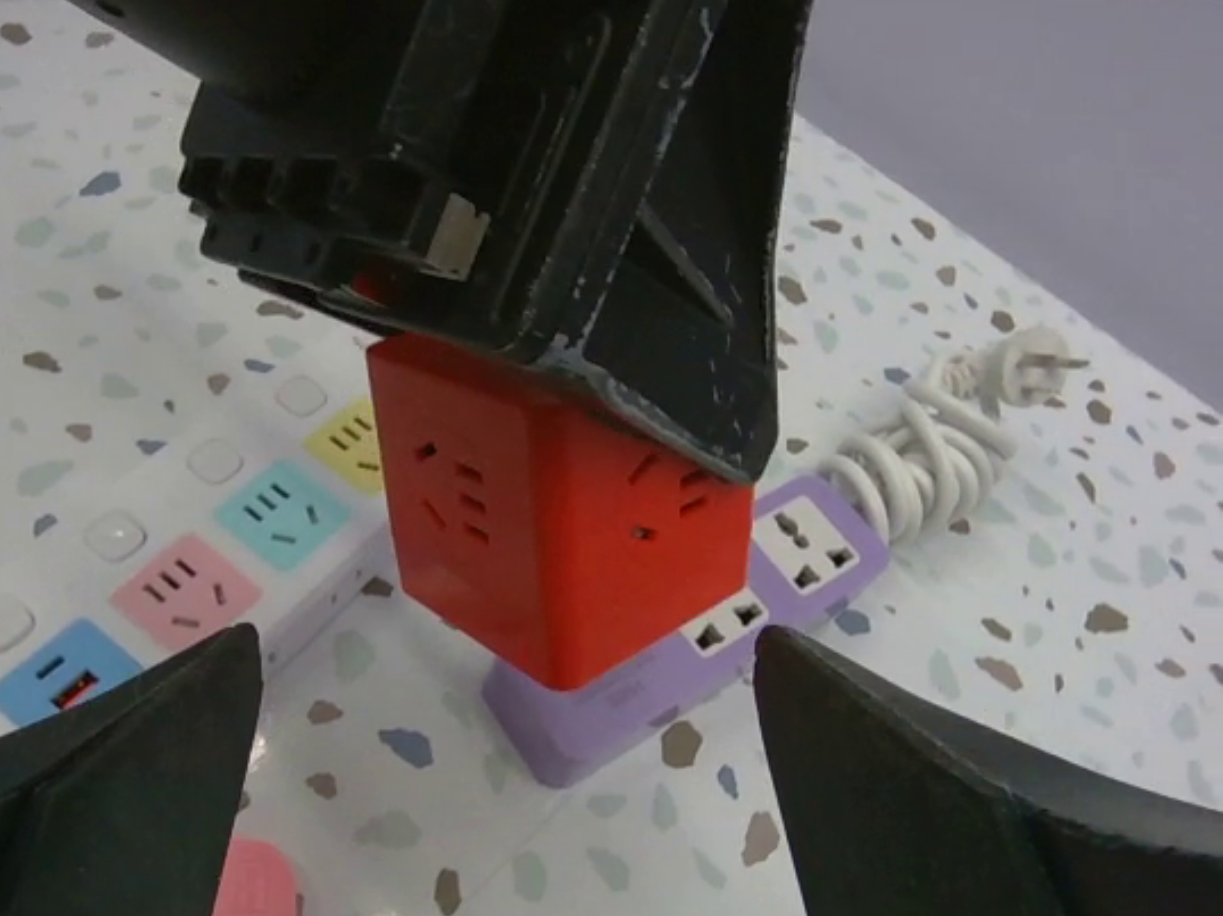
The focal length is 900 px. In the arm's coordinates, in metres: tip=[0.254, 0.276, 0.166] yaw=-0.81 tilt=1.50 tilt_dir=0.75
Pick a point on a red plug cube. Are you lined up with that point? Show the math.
Red plug cube: at (551, 539)
Going straight down, the gripper lands at: (406, 888)
Error right in the image ≈ 0.007 m
Error up in the image ≈ 0.019 m
Image right, in the arm's axes = (cos(yaw), sin(yaw)) = (cos(-0.81), sin(-0.81)) = (0.689, -0.724)
Image up, in the arm's axes = (-sin(yaw), cos(yaw)) = (0.724, 0.689)
Move = error right × image right + error up × image up = 0.007 × (0.689, -0.724) + 0.019 × (0.724, 0.689) = (0.019, 0.008) m
Target = tip + move = (0.254, 0.276) + (0.019, 0.008) = (0.273, 0.284) m
Distance to move = √(0.019² + 0.008²) = 0.021 m
Lined up (within 0.02 m)? 0.021 ≥ 0.02, so no
